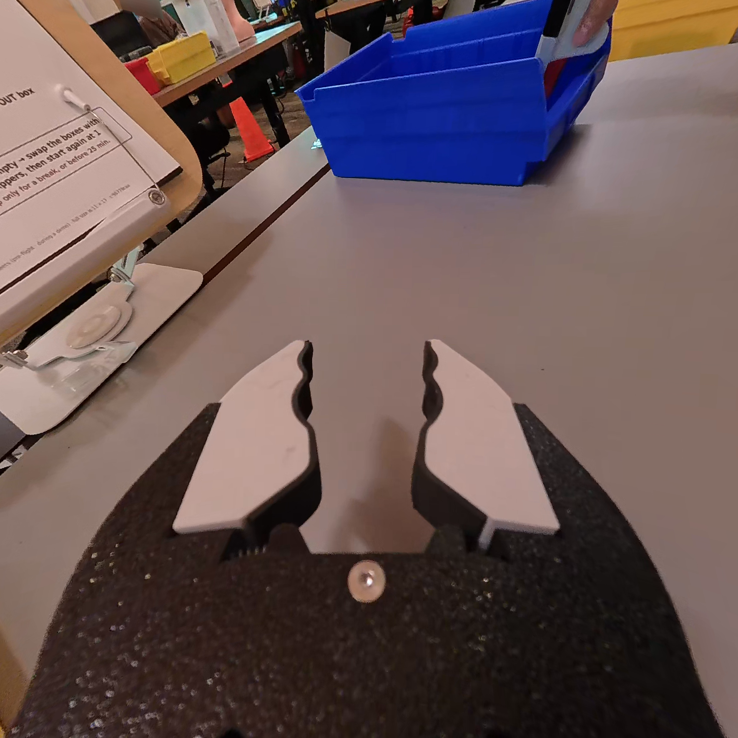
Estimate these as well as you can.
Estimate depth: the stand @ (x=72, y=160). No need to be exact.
About 0.24 m.

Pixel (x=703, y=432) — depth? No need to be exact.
About 0.16 m.

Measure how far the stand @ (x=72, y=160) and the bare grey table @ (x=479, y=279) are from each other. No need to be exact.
About 0.33 m.

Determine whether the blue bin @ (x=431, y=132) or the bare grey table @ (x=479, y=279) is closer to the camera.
The bare grey table.

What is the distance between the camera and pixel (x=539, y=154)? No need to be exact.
About 0.29 m.

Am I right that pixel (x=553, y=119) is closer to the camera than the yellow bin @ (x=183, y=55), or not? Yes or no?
Yes.

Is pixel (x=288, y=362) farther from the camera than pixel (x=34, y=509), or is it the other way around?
Pixel (x=34, y=509).

